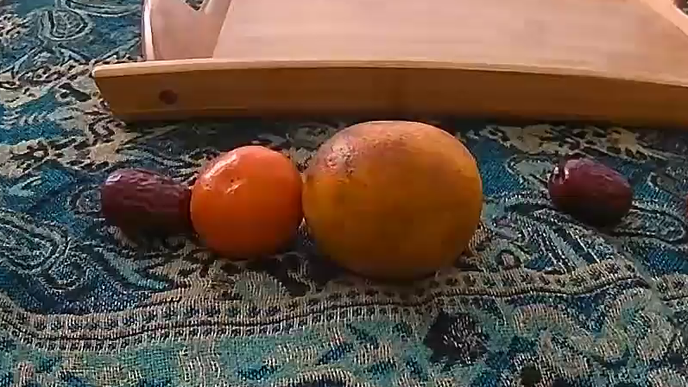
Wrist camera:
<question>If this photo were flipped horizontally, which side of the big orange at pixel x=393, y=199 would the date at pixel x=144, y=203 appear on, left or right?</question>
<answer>Right</answer>
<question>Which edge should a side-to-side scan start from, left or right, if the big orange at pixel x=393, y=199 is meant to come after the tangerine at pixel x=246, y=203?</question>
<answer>Left</answer>
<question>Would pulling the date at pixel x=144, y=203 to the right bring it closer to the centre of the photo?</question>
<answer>Yes</answer>
